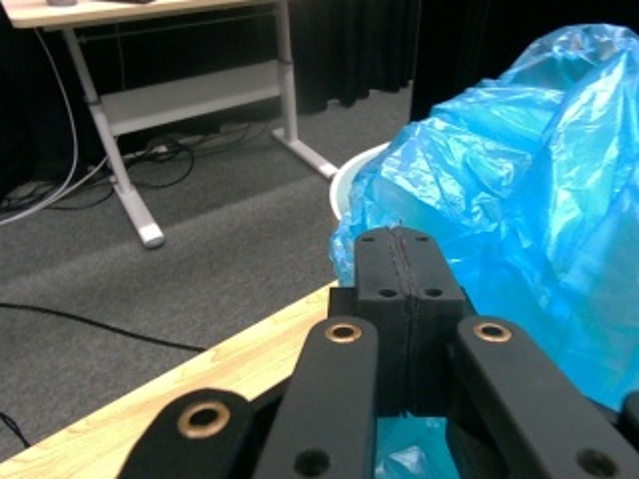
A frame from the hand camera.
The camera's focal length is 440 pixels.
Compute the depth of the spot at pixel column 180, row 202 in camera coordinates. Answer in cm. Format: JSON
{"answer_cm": 170.8}
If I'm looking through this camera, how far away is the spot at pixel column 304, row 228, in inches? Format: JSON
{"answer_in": 62.0}
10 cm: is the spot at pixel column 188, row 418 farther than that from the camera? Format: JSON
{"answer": false}
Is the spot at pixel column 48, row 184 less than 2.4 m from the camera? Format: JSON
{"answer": true}
